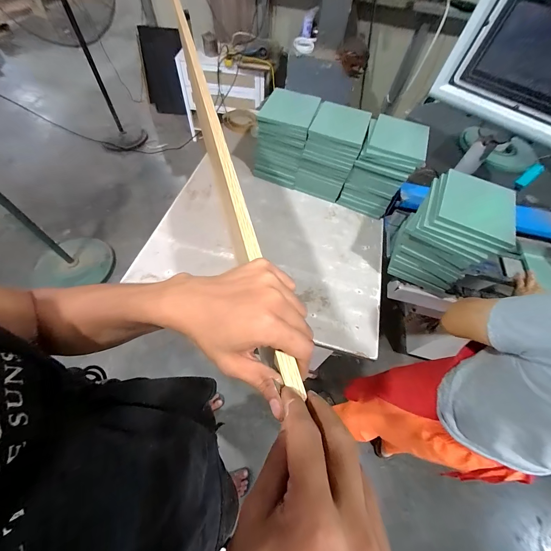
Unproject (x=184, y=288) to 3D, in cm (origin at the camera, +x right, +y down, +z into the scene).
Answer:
(-8.6, 1.2, 23.9)

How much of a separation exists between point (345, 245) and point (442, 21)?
2008mm

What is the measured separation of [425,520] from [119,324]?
160.6cm

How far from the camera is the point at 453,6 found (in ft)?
5.17

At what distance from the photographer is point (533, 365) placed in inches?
14.54

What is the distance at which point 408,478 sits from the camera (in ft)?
3.89

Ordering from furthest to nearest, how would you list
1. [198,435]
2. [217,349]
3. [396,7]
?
[396,7], [198,435], [217,349]

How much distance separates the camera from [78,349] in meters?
0.32

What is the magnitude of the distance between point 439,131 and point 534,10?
634 millimetres

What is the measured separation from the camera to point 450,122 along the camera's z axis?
113.9 cm

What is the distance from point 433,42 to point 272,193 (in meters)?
1.98

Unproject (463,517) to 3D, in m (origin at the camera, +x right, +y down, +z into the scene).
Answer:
(0.829, 1.065, 1.112)

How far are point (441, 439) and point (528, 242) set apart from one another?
2.113 feet

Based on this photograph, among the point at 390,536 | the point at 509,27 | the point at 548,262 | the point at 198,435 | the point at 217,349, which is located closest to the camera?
the point at 217,349

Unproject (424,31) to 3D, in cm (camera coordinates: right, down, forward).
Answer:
(102.5, -168.6, 174.4)

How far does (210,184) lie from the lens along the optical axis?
35.27 inches

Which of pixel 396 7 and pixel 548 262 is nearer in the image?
pixel 548 262

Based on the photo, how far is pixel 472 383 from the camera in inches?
19.26

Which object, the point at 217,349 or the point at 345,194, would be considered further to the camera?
the point at 345,194

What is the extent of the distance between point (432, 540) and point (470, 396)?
1.13 meters

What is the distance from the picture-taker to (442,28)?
66.88 inches

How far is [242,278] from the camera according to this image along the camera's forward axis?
0.763 ft

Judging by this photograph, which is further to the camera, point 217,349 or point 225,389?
point 225,389
